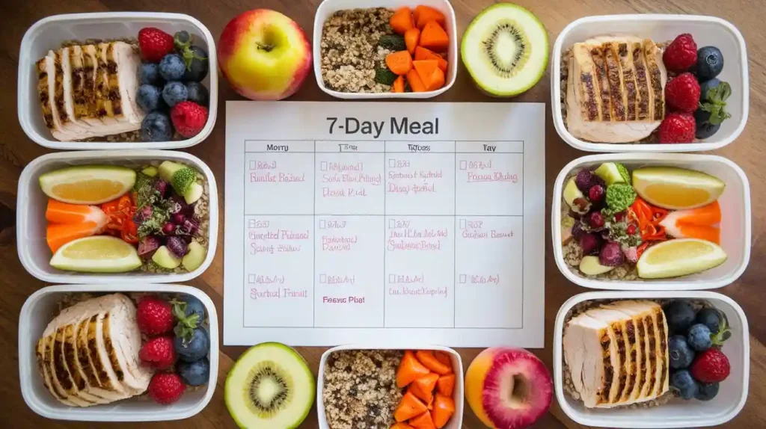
[request] I want to know how far the lime wedge @ x=87, y=184 is from the camera.
a. 65.4cm
b. 32.7cm
[reply] a. 65.4cm
[request] From this vantage point, how far off is pixel x=598, y=96?
a. 63.8cm
b. 20.0cm
c. 35.7cm
[reply] a. 63.8cm
[request] In this picture, how far from the camera is the red apple @ x=264, y=55?
a. 9.5cm
b. 17.8cm
c. 63.0cm
d. 33.5cm
[reply] c. 63.0cm
[request] So how far away from us is the white paper page @ x=384, y=223 in this picture?
a. 22.9cm
b. 68.2cm
c. 39.5cm
[reply] b. 68.2cm
[request] Depth to the rectangular food container @ x=39, y=202, please.
a. 114.5cm
b. 66.4cm
[reply] b. 66.4cm
[request] What's the z-distance of pixel x=2, y=57 from the camera?
a. 35.9cm
b. 68.6cm
[reply] b. 68.6cm
